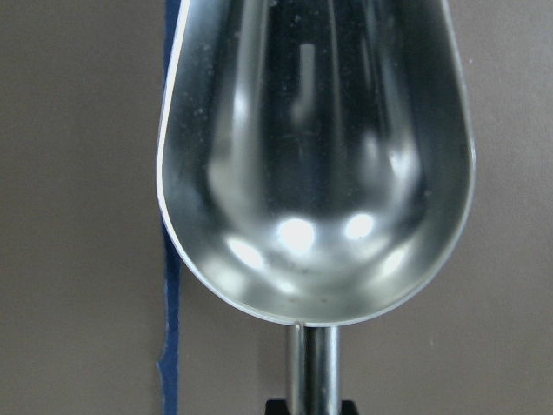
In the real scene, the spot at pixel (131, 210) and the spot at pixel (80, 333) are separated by 62mm, point to point.
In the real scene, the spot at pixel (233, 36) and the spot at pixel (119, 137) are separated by 64mm, point to point.
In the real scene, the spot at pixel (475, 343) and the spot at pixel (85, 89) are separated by 212mm, point to point.
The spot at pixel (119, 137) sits 172mm from the camera.
